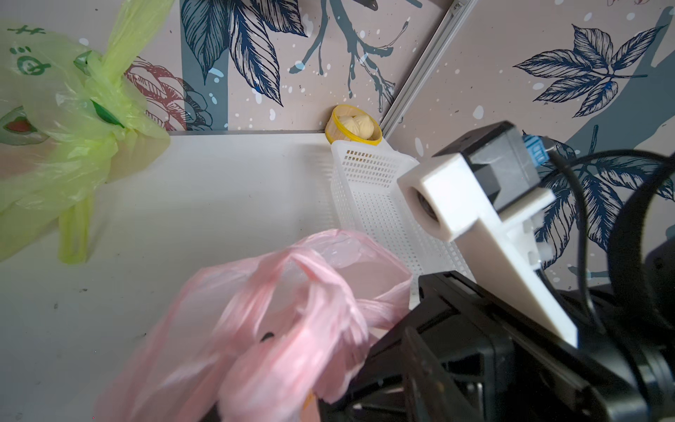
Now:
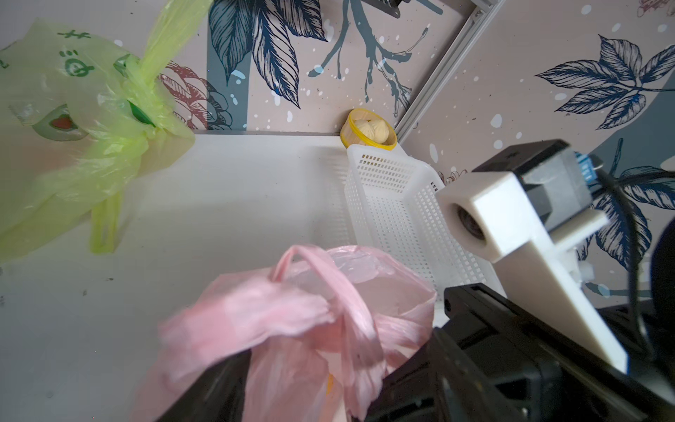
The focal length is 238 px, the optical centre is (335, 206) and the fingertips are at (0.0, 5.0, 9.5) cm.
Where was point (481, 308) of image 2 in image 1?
[448, 292]
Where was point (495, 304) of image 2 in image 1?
[463, 288]
